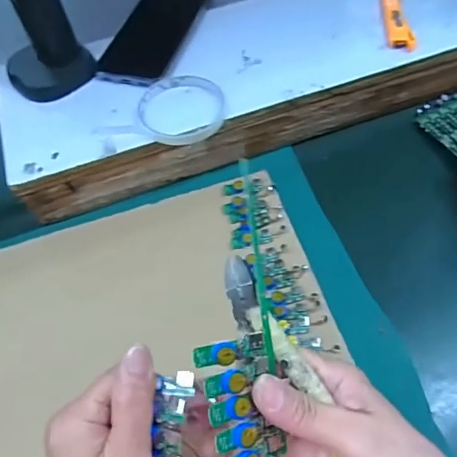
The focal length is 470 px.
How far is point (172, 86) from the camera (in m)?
0.436
